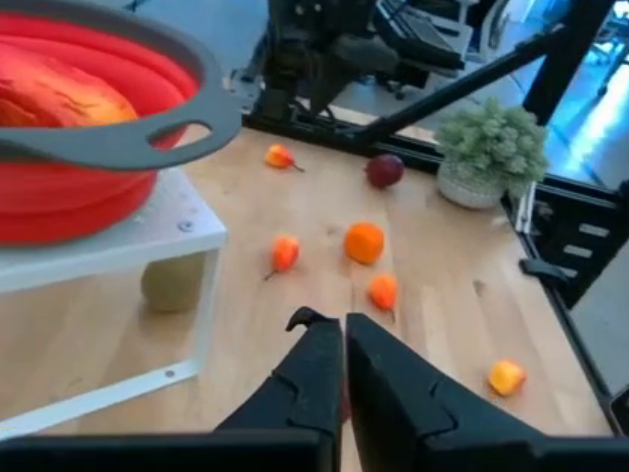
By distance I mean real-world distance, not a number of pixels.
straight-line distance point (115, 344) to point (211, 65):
223 millimetres.
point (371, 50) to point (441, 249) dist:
245 millimetres.
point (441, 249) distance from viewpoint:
592 millimetres.
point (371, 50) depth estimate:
487 millimetres.
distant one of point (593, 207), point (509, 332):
Point (593, 207).
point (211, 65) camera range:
265 millimetres.
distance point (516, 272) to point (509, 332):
120 millimetres.
